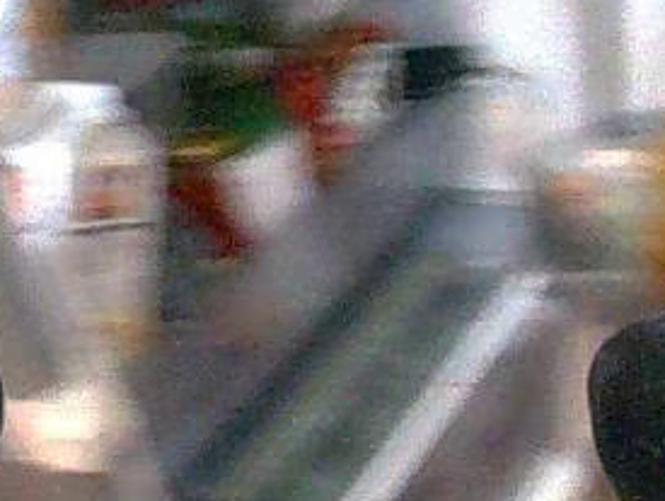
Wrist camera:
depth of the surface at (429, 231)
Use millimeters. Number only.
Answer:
897
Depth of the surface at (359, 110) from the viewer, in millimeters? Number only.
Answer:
758
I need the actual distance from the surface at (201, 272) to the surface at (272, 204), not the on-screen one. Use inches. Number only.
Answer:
3.6
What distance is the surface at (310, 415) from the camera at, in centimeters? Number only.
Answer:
71.7
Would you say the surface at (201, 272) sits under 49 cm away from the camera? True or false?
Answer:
false
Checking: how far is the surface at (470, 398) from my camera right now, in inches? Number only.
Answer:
29.2
